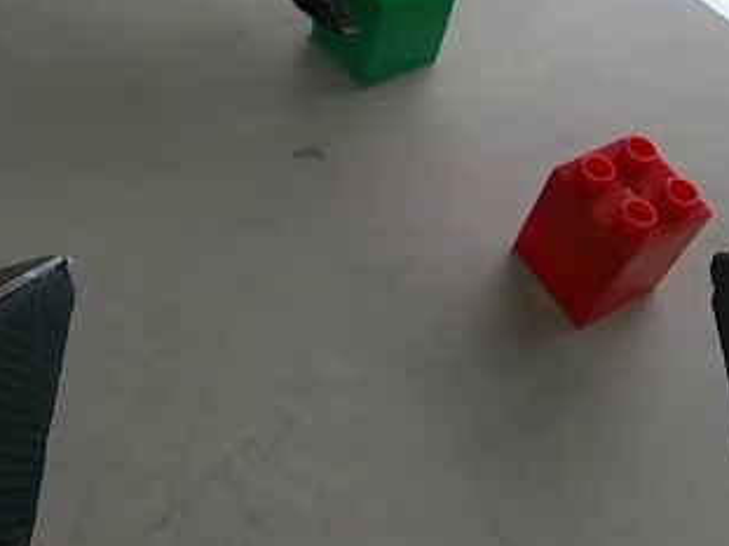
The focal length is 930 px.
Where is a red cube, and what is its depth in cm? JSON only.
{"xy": [615, 216], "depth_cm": 23.3}
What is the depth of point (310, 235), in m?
0.255
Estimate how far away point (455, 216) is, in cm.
26.5
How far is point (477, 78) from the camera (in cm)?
30.1
